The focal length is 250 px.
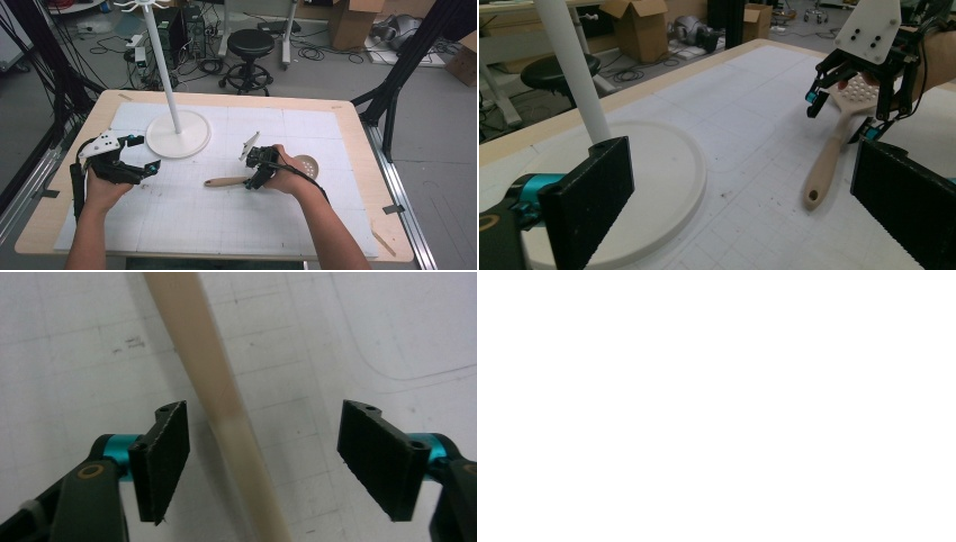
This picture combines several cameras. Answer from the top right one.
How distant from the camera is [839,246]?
0.22 m

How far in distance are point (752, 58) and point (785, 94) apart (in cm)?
18.5

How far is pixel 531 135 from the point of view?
35.2cm

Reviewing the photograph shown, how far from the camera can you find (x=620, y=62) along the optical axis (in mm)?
2253

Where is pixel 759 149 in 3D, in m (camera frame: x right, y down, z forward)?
(0.056, 0.019, 0.327)

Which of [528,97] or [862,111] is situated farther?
[528,97]

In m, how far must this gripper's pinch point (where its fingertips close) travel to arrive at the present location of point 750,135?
0.24

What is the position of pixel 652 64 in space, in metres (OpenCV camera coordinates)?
(-0.591, -0.641, 2.220)

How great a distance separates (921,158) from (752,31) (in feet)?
8.23

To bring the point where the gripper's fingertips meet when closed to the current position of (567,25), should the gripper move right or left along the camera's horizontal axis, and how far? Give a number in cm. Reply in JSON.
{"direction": "left", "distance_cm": 11.8}

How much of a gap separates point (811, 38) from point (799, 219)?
11.140 feet

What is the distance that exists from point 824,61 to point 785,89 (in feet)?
0.49

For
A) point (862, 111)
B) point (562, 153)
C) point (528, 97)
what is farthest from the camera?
point (528, 97)

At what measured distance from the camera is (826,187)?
262 millimetres

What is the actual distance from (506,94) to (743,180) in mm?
2086

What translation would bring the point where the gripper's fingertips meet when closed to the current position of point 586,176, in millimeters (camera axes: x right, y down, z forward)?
(-44, 4, -49)

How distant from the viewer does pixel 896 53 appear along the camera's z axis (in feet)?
0.82

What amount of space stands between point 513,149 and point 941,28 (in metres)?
0.54

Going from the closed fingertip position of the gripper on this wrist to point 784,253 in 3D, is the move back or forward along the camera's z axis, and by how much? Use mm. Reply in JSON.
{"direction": "forward", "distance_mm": 102}

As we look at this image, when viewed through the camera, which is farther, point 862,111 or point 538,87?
point 538,87

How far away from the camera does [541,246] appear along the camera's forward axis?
204 millimetres

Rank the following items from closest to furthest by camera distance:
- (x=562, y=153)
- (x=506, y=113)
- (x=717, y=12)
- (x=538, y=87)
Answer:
(x=562, y=153), (x=538, y=87), (x=506, y=113), (x=717, y=12)

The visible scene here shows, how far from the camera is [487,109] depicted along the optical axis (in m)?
1.51

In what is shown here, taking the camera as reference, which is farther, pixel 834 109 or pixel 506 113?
pixel 506 113

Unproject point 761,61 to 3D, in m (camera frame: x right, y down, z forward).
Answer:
(0.106, -0.177, 0.584)

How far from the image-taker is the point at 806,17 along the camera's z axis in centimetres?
376.8

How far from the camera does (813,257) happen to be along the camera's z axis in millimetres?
213
